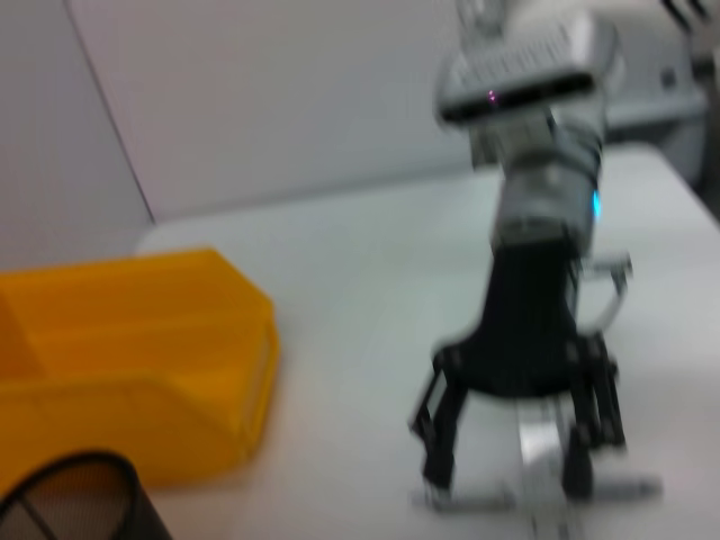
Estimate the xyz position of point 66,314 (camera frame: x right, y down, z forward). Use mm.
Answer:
(-225, 33, 546)

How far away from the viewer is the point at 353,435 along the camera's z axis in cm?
48.9

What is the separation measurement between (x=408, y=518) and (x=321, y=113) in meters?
0.484

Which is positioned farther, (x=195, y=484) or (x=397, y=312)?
(x=397, y=312)

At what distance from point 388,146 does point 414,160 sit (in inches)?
1.39

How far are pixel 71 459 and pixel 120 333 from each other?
7.21 inches

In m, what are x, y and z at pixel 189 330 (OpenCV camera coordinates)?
(-0.129, 0.046, 0.546)

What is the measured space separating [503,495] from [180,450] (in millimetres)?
210

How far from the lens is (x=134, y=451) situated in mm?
461

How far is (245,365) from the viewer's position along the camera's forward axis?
1.583 ft

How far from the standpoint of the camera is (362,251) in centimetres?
69.1

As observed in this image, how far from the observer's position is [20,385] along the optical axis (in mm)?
422

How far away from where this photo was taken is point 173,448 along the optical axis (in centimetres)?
45.5

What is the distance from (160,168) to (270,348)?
14.42 inches

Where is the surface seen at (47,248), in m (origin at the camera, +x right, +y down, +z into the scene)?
(-0.276, -0.022, 0.627)

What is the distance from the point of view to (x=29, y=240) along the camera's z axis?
60.1 centimetres

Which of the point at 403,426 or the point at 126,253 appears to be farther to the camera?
the point at 126,253

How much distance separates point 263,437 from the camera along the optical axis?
50.5 cm

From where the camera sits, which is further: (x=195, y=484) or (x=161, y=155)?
(x=161, y=155)

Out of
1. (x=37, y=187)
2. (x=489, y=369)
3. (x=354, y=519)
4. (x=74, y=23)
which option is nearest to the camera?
(x=489, y=369)

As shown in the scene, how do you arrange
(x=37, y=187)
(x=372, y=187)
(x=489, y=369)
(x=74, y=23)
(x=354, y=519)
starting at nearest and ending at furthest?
(x=489, y=369)
(x=354, y=519)
(x=37, y=187)
(x=74, y=23)
(x=372, y=187)

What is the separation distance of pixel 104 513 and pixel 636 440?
325mm

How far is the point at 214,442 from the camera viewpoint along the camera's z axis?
448mm
